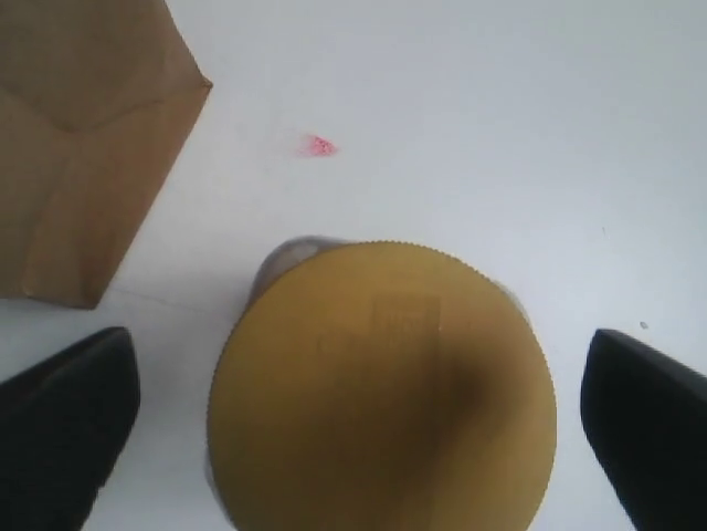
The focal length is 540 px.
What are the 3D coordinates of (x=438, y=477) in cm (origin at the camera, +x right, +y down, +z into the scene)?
(2.2, 6.0, 14.0)

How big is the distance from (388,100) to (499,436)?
231 mm

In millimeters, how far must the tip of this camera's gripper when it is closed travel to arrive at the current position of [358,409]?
23

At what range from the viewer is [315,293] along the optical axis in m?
0.148

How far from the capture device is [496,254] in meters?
0.317

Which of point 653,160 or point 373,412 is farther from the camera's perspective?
point 653,160

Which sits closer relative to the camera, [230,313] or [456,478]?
[456,478]

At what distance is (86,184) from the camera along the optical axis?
0.256 m

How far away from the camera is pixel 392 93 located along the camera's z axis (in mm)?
329

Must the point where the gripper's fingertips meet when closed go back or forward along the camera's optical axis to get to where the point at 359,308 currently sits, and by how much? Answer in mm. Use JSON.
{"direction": "forward", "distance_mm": 26}

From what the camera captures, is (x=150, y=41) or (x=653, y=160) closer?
(x=150, y=41)

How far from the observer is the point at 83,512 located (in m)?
0.101

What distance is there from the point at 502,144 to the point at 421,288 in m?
0.205

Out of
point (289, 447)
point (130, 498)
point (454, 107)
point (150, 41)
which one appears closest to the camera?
point (289, 447)

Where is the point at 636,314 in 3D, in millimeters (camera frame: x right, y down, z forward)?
(163, 41, 315)

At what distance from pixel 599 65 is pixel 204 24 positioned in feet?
0.794

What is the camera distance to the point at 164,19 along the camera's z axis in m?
0.241

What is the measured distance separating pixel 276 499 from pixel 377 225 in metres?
0.197

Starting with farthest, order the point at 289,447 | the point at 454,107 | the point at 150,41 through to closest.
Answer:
the point at 454,107 → the point at 150,41 → the point at 289,447

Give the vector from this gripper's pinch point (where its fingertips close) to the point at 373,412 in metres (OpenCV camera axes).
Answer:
(0.004, 0.010, 0.021)

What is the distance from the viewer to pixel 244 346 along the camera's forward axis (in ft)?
0.474

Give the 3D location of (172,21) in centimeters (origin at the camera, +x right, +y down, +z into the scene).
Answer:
(-8.2, -10.1, 25.0)

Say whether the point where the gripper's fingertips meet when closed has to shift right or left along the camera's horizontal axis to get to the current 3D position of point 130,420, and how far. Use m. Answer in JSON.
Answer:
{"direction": "left", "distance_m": 0.049}

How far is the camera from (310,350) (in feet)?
0.472

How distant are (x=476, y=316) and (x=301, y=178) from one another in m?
0.190

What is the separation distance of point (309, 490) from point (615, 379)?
0.078m

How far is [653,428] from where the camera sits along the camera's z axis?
0.316 feet
